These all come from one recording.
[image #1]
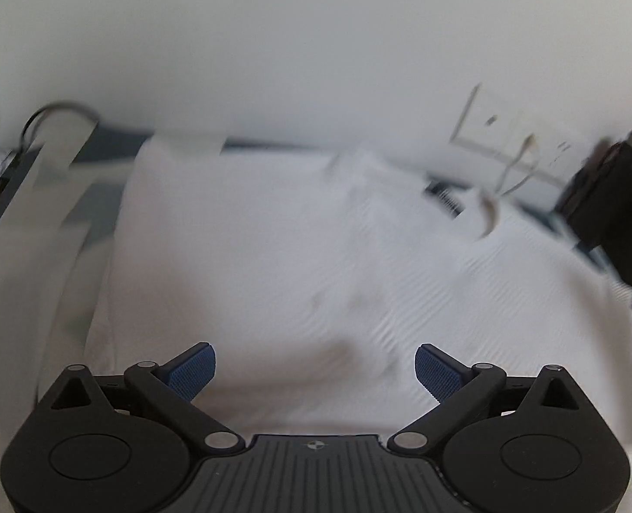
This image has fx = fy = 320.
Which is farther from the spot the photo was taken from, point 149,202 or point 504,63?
point 504,63
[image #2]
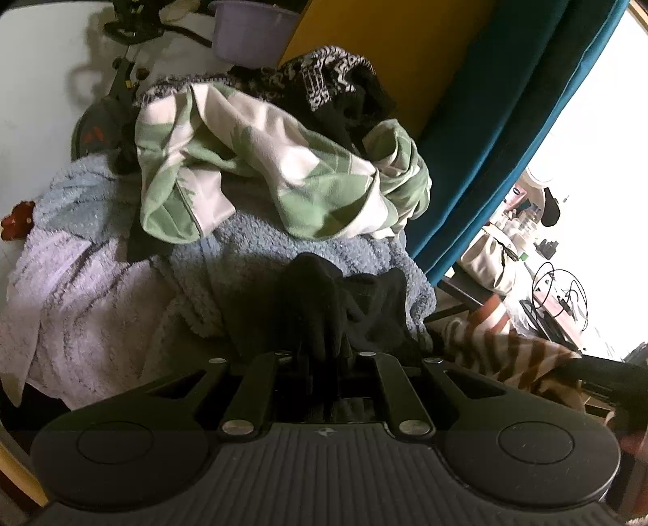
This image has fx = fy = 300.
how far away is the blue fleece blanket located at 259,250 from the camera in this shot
22.9 cm
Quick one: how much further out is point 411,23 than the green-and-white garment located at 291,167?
12.9 cm
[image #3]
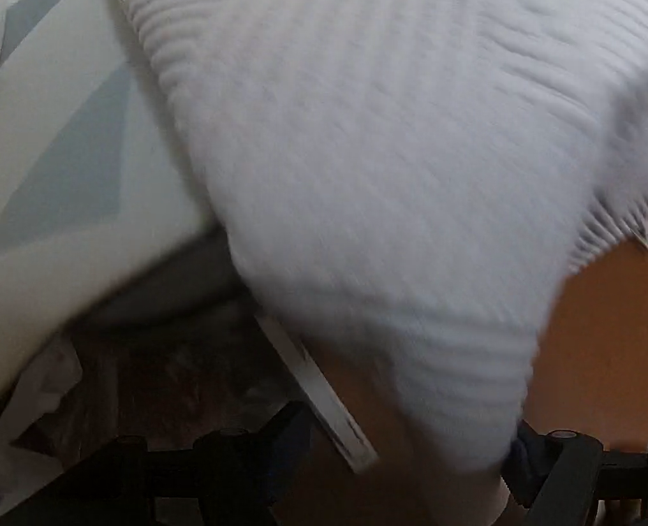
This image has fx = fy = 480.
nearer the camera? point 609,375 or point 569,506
point 569,506
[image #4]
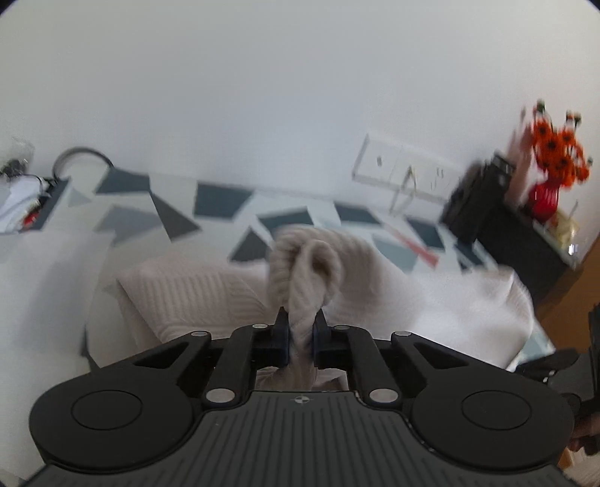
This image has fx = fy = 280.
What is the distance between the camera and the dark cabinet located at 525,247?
51.8 cm
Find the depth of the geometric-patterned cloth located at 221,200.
44.3 cm
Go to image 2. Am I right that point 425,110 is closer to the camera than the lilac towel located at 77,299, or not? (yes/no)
no
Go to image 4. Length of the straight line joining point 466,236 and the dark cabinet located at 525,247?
16.5 cm
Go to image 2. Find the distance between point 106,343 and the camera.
20.4 cm
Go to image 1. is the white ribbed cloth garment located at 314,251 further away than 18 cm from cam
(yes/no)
yes
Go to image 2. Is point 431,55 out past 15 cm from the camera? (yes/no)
yes
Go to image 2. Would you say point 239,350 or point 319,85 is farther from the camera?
point 319,85
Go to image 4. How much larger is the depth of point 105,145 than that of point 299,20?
5.2 cm
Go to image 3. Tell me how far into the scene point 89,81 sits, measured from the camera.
10.4 cm
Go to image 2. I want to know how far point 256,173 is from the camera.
22.1 cm
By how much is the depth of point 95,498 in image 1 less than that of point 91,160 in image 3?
5.6 cm
